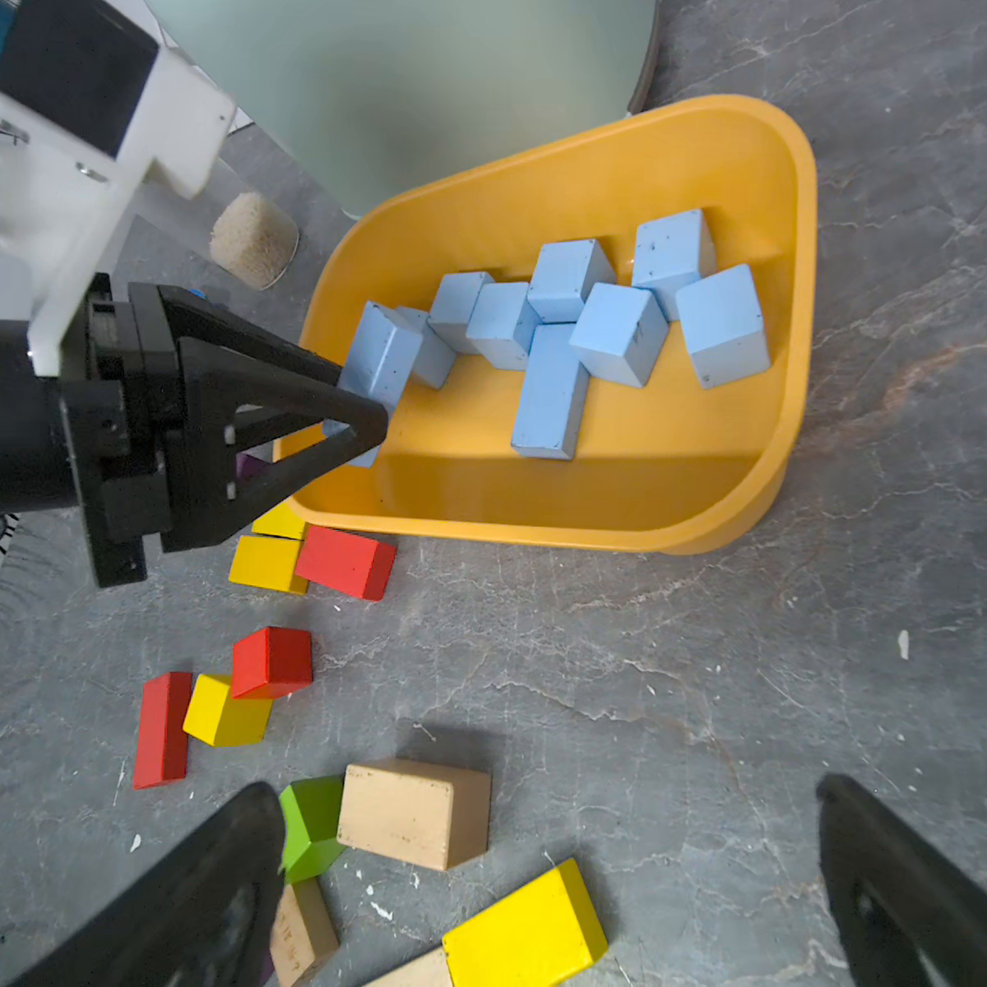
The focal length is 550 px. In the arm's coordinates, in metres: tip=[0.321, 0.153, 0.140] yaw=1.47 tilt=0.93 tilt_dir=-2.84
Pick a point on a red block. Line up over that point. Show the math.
Red block: pixel (167, 693)
Spot straight below the gripper: (716, 761)
Gap right in the image ≈ -0.333 m
Gap up in the image ≈ 0.024 m
Image right, in the arm's axes = (cos(yaw), sin(yaw)) = (cos(1.47), sin(1.47)) = (0.101, 0.995)
Image up, in the arm's axes = (-sin(yaw), cos(yaw)) = (-0.995, 0.101)
Move = gap right × image right + gap up × image up = -0.333 × (0.101, 0.995) + 0.024 × (-0.995, 0.101) = (-0.058, -0.329) m
New position = tip + move = (0.321, 0.153) + (-0.058, -0.329) = (0.263, -0.176) m
Length of the move = √((-0.058)² + (-0.329)²) = 0.334 m
Lined up before the move (within 0.02 m)? 0.334 ≥ 0.02, so no
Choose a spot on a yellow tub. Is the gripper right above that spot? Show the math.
Yellow tub: pixel (672, 478)
Spot straight below the gripper: (716, 761)
Gap right in the image ≈ -0.007 m
Gap up in the image ≈ 0.104 m
Image right, in the arm's axes = (cos(yaw), sin(yaw)) = (cos(1.47), sin(1.47)) = (0.101, 0.995)
Image up, in the arm's axes = (-sin(yaw), cos(yaw)) = (-0.995, 0.101)
Move = gap right × image right + gap up × image up = -0.007 × (0.101, 0.995) + 0.104 × (-0.995, 0.101) = (-0.104, 0.004) m
New position = tip + move = (0.321, 0.153) + (-0.104, 0.004) = (0.217, 0.157) m
Length of the move = √((-0.104)² + 0.004²) = 0.104 m
Lined up (within 0.02 m)? 0.104 ≥ 0.02, so no
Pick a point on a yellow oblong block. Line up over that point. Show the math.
Yellow oblong block: pixel (535, 940)
Spot straight below the gripper: (716, 761)
Gap right in the image ≈ -0.068 m
Gap up in the image ≈ -0.058 m
Image right, in the arm's axes = (cos(yaw), sin(yaw)) = (cos(1.47), sin(1.47)) = (0.101, 0.995)
Image up, in the arm's axes = (-sin(yaw), cos(yaw)) = (-0.995, 0.101)
Move = gap right × image right + gap up × image up = -0.068 × (0.101, 0.995) + (-0.058) × (-0.995, 0.101) = (0.051, -0.074) m
New position = tip + move = (0.321, 0.153) + (0.051, -0.074) = (0.372, 0.079) m
Length of the move = √(0.051² + (-0.074)²) = 0.090 m
Lined up before the move (within 0.02 m)? 0.090 ≥ 0.02, so no
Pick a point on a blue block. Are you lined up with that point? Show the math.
Blue block: pixel (677, 258)
Spot straight below the gripper: (716, 761)
Gap right in the image ≈ 0.010 m (measured in the arm's xy plane; from this camera angle, the point appears left of the landing spot)
Gap up in the image ≈ 0.183 m
Image right, in the arm's axes = (cos(yaw), sin(yaw)) = (cos(1.47), sin(1.47)) = (0.101, 0.995)
Image up, in the arm's axes = (-sin(yaw), cos(yaw)) = (-0.995, 0.101)
Move = gap right × image right + gap up × image up = 0.010 × (0.101, 0.995) + 0.183 × (-0.995, 0.101) = (-0.181, 0.028) m
New position = tip + move = (0.321, 0.153) + (-0.181, 0.028) = (0.140, 0.181) m
Length of the move = √((-0.181)² + 0.028²) = 0.183 m
Lined up (within 0.02 m)? 0.183 ≥ 0.02, so no
